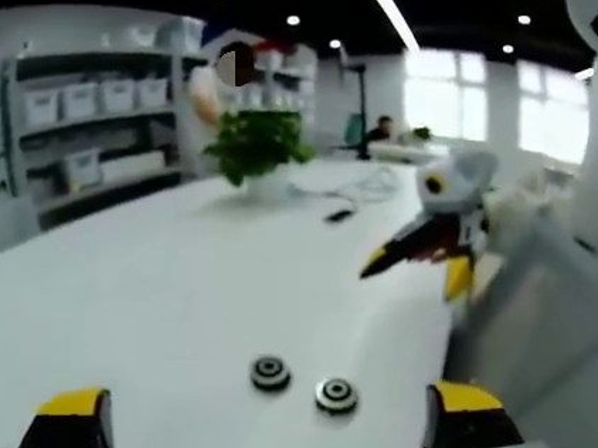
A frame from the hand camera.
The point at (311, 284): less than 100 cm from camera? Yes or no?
Yes.

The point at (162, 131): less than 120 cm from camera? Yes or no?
No.

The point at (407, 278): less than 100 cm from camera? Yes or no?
Yes.

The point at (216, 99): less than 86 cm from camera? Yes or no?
No.

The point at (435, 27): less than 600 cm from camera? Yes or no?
Yes.

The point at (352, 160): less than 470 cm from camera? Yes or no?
Yes.

